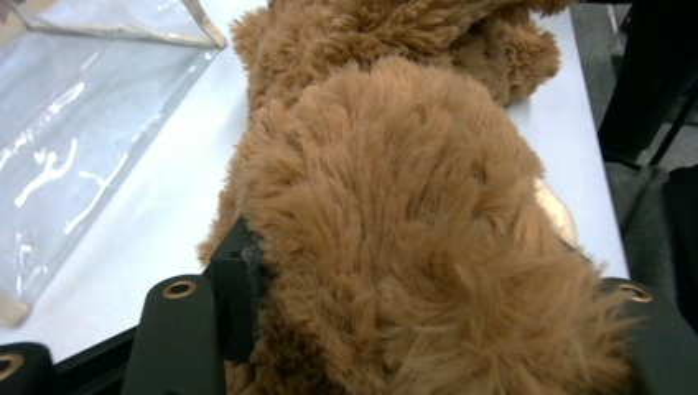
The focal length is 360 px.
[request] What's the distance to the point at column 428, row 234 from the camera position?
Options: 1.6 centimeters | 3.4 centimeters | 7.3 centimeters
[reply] 7.3 centimeters
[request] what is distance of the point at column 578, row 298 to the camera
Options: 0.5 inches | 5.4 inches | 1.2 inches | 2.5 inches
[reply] 2.5 inches
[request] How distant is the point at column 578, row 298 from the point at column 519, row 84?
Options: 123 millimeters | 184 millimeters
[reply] 184 millimeters
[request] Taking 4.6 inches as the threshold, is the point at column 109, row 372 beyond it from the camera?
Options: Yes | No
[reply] No
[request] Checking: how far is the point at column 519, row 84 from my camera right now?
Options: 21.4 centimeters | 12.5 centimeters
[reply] 21.4 centimeters
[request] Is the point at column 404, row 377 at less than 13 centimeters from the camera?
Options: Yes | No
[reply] Yes
